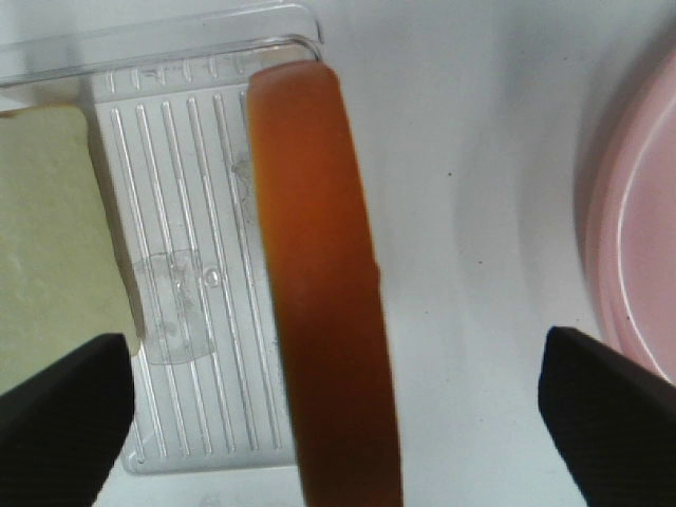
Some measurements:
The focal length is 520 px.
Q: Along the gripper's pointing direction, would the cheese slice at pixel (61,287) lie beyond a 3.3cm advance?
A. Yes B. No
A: A.
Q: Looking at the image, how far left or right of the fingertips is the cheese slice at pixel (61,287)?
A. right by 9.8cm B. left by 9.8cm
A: B.
